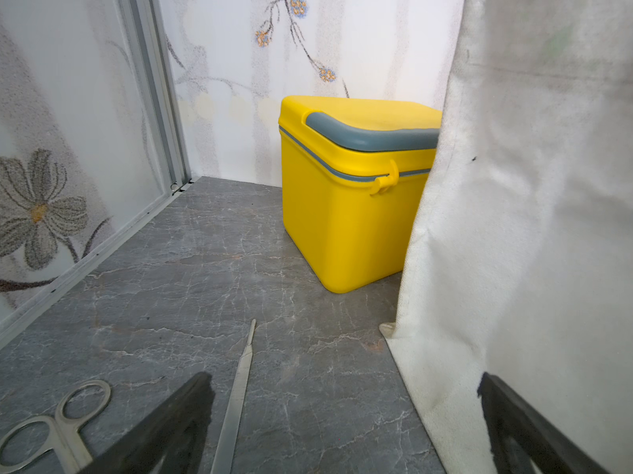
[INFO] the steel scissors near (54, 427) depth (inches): 7.0
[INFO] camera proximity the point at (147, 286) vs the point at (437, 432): point at (437, 432)
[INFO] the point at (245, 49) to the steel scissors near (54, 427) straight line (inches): 16.4
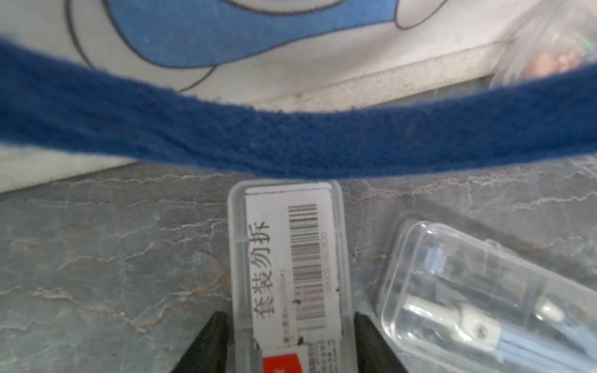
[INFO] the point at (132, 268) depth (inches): 3.6
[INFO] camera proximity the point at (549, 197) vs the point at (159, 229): point at (159, 229)
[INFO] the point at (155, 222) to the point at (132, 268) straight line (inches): 0.7
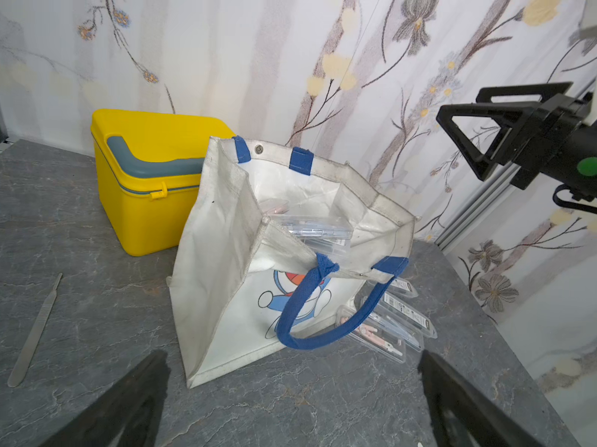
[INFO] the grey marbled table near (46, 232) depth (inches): 13.5
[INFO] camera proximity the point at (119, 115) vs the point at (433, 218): point at (119, 115)
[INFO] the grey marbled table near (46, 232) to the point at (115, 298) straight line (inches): 5.5
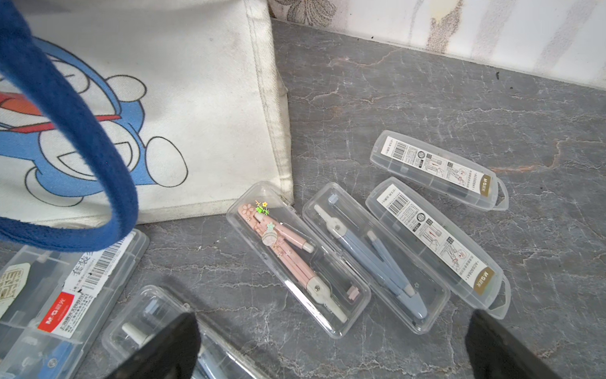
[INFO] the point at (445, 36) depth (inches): 15.1
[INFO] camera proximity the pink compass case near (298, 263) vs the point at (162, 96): point at (162, 96)
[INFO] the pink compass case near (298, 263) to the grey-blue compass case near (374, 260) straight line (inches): 2.6
